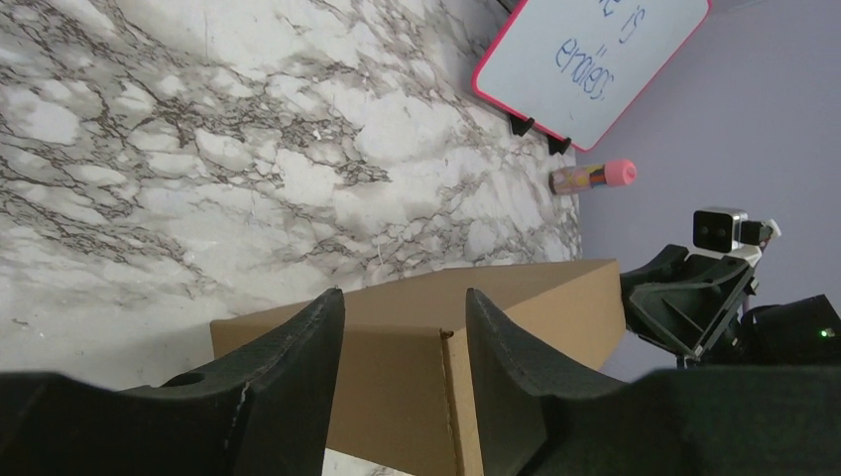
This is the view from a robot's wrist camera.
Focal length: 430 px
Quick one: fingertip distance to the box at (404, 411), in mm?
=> about 56 millimeters
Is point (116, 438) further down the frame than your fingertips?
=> yes
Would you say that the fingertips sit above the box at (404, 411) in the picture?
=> yes
